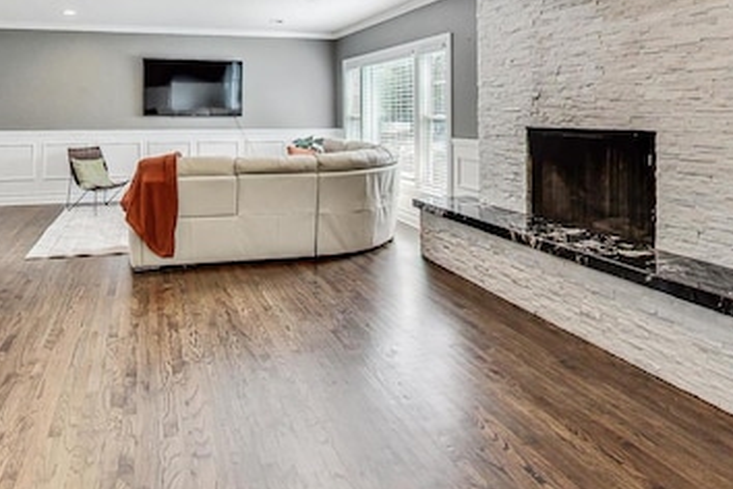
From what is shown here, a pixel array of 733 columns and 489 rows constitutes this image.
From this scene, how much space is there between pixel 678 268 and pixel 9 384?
3308 millimetres

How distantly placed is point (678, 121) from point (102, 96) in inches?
269

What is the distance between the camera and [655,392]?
117 inches

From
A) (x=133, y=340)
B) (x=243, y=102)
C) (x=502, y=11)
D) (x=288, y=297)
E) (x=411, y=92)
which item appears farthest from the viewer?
(x=243, y=102)

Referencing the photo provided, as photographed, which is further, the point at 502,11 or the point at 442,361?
the point at 502,11

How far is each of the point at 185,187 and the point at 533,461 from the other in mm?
3108

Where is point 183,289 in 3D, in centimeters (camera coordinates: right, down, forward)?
(-136, 32, 403)

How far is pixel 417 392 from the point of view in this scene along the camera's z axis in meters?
2.73

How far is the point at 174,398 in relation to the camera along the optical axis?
2489 mm

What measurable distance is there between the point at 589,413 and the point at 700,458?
39 centimetres

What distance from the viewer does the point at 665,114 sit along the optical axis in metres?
3.54

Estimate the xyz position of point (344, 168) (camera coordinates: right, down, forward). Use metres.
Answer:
(-0.22, -0.68, 4.95)

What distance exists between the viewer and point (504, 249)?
4.09m

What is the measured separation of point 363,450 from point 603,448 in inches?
35.6

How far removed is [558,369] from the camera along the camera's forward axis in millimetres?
3100

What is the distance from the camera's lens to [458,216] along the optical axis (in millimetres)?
4471

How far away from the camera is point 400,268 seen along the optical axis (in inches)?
189

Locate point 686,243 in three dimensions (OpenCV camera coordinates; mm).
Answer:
(1716, -38, 3525)

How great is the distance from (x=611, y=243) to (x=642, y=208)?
0.95 feet

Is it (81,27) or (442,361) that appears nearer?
(442,361)

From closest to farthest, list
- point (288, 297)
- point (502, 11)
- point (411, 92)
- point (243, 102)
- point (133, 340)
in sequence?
point (133, 340), point (288, 297), point (502, 11), point (411, 92), point (243, 102)

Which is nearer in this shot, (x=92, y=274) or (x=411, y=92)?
(x=92, y=274)

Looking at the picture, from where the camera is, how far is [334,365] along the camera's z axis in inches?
116
